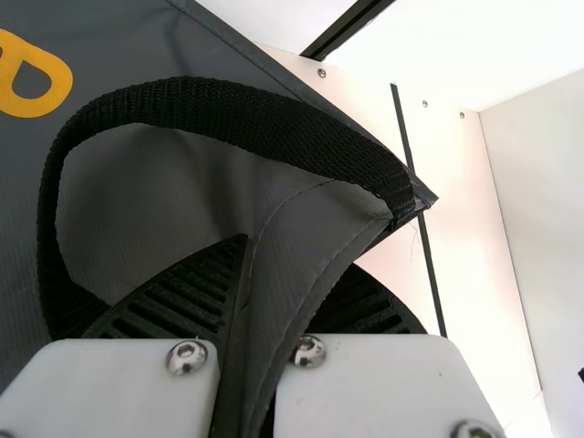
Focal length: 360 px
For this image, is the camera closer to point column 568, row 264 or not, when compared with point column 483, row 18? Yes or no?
No.
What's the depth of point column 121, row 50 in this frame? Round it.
12 inches.
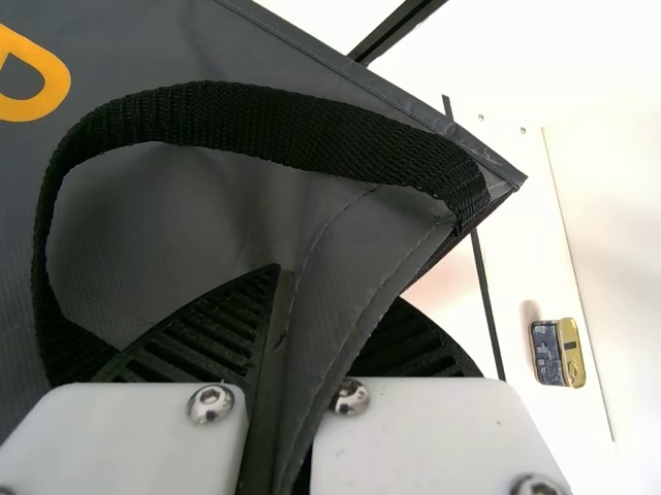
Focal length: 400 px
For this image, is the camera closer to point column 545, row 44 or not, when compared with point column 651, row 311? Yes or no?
Yes.
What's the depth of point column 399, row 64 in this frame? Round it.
20 inches.
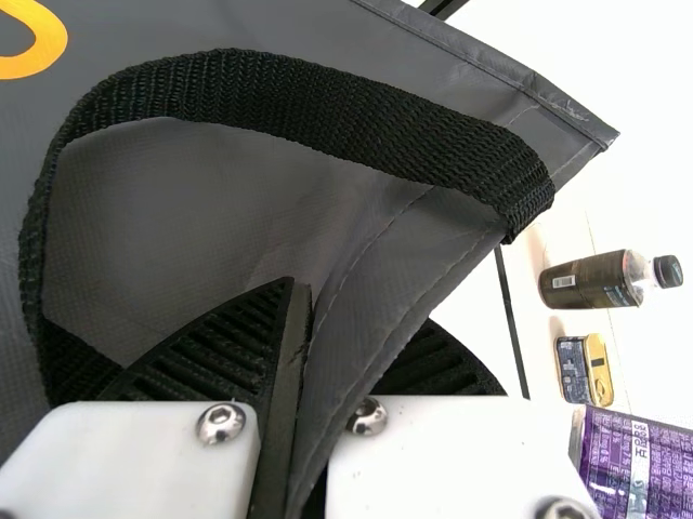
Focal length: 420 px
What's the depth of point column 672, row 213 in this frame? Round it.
26 inches.
